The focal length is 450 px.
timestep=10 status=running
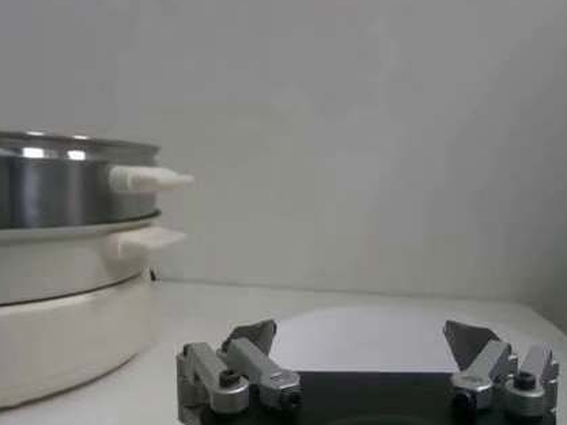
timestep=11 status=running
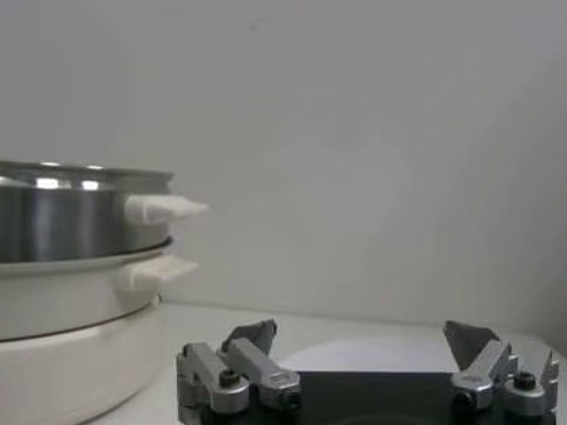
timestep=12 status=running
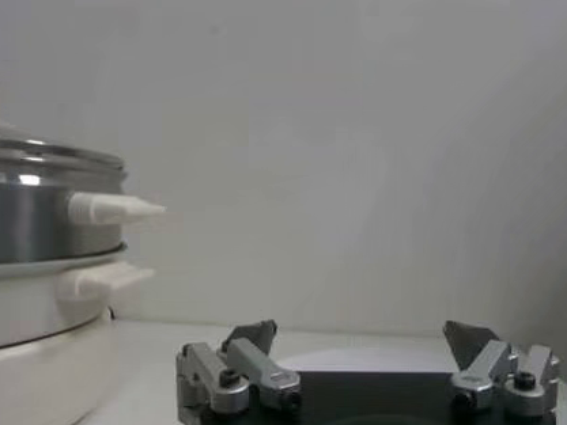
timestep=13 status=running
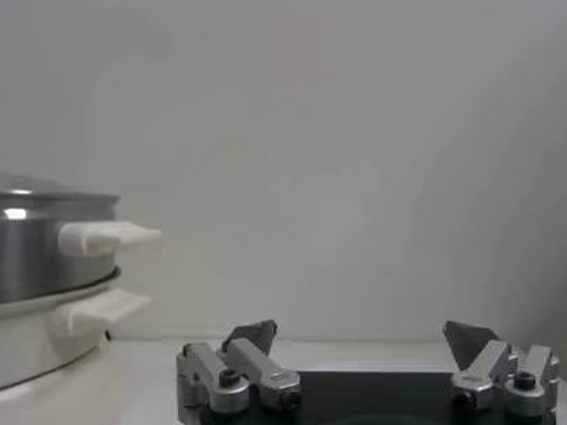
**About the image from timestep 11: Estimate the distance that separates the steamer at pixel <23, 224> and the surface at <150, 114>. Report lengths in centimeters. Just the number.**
45.4

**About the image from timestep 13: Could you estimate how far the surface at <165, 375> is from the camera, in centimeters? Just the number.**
57.5

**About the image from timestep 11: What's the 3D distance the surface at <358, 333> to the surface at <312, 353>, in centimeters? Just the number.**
15.8

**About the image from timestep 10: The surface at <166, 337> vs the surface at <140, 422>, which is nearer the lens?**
surface at <140, 422>

